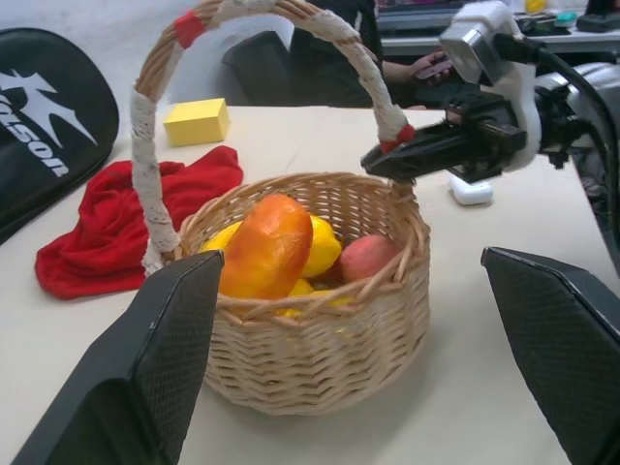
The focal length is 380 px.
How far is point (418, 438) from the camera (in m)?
0.254
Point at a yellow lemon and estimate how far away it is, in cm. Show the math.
Pixel: (325, 249)
Opposite edges: (320, 273), (328, 222)
Size in the image = sqrt((328 - 320)**2 + (273 - 222)**2) = 52 px
Real size ~ 4.6 cm
Depth = focal length * real size / size in the image = 380 * 4.6 / 52 = 33.6 cm
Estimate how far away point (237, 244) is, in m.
0.276
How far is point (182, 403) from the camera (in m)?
0.070
